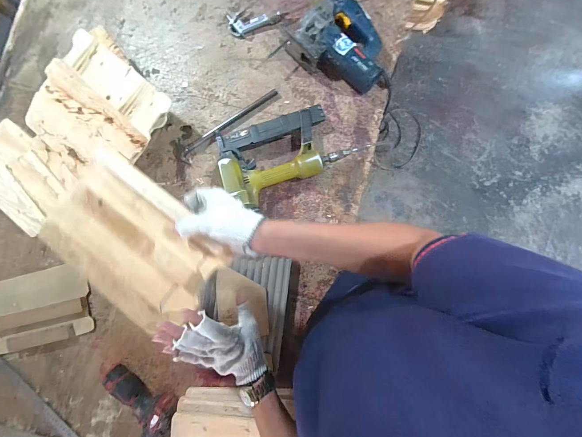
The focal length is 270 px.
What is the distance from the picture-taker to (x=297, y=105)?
70.0 cm

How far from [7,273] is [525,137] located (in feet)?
6.806

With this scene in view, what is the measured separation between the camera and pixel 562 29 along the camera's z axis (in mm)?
1345

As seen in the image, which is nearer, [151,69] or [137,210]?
[137,210]

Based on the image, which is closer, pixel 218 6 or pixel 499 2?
pixel 218 6

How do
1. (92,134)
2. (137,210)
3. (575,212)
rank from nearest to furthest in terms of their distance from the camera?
(137,210) → (92,134) → (575,212)

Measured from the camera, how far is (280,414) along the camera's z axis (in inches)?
17.01

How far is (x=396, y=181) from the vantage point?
1.378 metres

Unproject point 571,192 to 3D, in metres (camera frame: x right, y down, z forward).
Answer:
(1.268, -0.115, 1.279)

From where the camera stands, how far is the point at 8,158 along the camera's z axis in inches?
25.94

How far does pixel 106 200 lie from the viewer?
42.2cm

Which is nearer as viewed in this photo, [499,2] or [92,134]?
[92,134]

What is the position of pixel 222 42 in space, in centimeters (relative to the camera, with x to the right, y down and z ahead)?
(-17.9, -45.8, 71.3)

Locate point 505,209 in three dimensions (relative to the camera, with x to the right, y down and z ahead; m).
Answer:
(1.002, -0.042, 1.317)

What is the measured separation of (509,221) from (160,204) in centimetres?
150.7

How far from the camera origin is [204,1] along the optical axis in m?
0.719

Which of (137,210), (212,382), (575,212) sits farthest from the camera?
(575,212)

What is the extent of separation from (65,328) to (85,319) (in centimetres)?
4.9

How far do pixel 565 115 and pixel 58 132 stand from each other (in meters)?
1.979

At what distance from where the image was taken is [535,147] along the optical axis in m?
1.336

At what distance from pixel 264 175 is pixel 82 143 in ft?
1.371

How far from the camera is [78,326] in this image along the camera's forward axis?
69.6cm

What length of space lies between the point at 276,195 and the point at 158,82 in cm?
42.8
